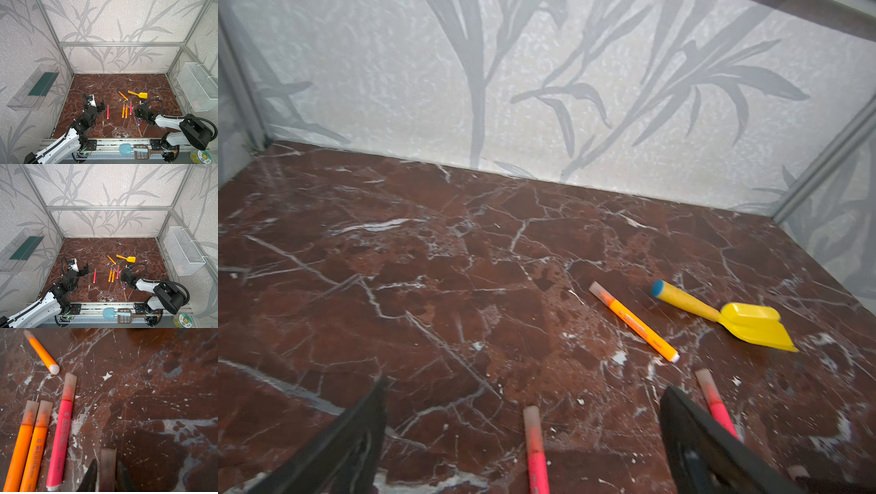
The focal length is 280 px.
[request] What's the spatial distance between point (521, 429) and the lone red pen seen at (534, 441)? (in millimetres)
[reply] 18 millimetres
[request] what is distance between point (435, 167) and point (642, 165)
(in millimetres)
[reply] Just about 459 millimetres.
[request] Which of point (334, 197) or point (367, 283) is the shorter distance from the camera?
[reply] Point (367, 283), it seems.
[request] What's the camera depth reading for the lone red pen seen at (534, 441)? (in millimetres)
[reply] Depth: 251 millimetres.
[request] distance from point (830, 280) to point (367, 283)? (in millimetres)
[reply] Looks like 858 millimetres.
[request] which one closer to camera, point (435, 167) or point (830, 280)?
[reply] Point (435, 167), I think.
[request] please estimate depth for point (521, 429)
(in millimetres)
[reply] About 265 millimetres from the camera.
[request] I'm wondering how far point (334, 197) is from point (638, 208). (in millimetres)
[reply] ~567 millimetres
